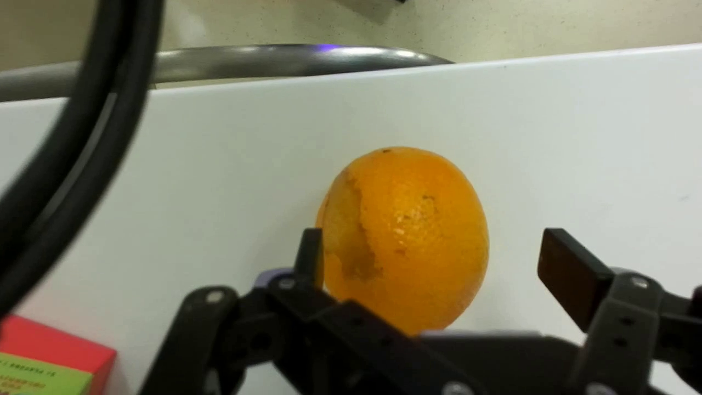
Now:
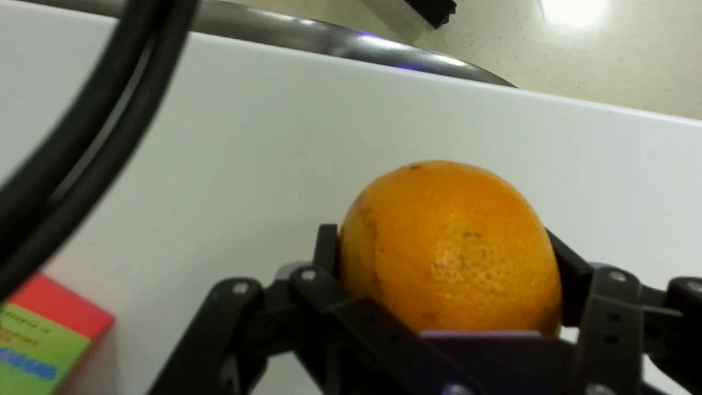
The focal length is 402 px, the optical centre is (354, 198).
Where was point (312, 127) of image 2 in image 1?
[235, 149]
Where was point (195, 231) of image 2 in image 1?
[161, 263]
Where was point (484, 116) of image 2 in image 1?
[385, 100]
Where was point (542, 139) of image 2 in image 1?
[445, 107]
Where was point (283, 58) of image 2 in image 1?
[193, 95]
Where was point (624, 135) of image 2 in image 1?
[524, 83]
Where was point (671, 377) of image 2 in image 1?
on the gripper
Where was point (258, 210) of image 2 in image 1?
[208, 232]
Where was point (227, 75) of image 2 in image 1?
[150, 123]
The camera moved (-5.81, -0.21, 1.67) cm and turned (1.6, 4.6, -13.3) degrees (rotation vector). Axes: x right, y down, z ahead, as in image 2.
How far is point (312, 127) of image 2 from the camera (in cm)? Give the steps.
Same point in image 1: (235, 149)
Lens distortion: small
Without the rotation = (235, 149) rotated by (-1.6, -4.6, 13.3) degrees = (213, 129)
Disparity in x = 213 - 312 = -99 px
Pixels from centre = 213 - 354 = -141 px
Depth = (focal length · move right - pixels from centre · move ahead) / disparity = (402 · (-5.81) - (-141) · 1.67) / (-99) = (-2335.62 - (-235.47)) / (-99) = -2100.15 / (-99) = 21.2 cm
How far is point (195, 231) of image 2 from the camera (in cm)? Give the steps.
Same point in image 1: (161, 263)
Lens distortion: small
Without the rotation = (161, 263) rotated by (-1.6, -4.6, 13.3) degrees = (107, 225)
Disparity in x = 107 - 195 = -88 px
Pixels from centre = 107 - 354 = -247 px
Depth = (focal length · move right - pixels from centre · move ahead) / disparity = (402 · (-5.81) - (-247) · 1.67) / (-88) = (-2335.62 - (-412.49)) / (-88) = -1923.13 / (-88) = 21.9 cm
